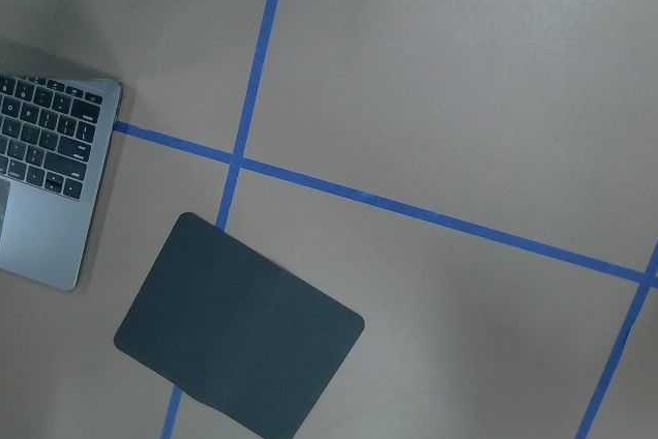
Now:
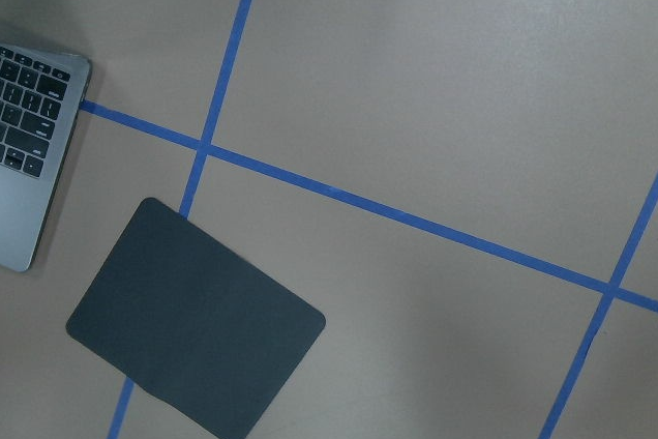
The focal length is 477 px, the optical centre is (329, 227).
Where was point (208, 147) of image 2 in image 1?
[240, 160]
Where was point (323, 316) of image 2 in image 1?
[362, 319]
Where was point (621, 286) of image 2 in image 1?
[657, 275]
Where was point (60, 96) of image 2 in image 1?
[94, 119]
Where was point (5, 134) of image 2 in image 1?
[43, 158]
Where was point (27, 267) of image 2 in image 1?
[73, 286]
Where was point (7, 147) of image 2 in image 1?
[47, 171]
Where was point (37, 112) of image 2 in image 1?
[73, 136]
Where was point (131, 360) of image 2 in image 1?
[178, 370]
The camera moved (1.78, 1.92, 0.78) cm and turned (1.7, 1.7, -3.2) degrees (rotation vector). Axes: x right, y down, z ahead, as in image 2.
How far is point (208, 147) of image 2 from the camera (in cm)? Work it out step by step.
Match in image 1: (240, 160)
Lens distortion: small
Without the rotation = (240, 160) rotated by (-1.7, -1.7, 3.2) degrees = (229, 169)
Disparity in y = 169 − 147 = 22 px
Pixels from centre = 169 − 227 = -58 px
Depth = (focal length × move down − pixels from centre × move ahead) ÷ disparity = (477 × 1.92 − (-58) × 0.78) ÷ 22 = (915.84 − (-45.24)) ÷ 22 = 961.08 ÷ 22 = 43.7 cm
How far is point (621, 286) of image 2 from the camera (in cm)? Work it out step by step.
Match in image 1: (657, 275)
Lens distortion: small
Without the rotation = (657, 275) rotated by (-1.7, -1.7, 3.2) degrees = (634, 306)
Disparity in y = 306 − 286 = 20 px
Pixels from centre = 306 − 227 = 79 px
Depth = (focal length × move down − pixels from centre × move ahead) ÷ disparity = (477 × 1.92 − 79 × 0.78) ÷ 20 = (915.84 − 61.62) ÷ 20 = 854.22 ÷ 20 = 42.7 cm
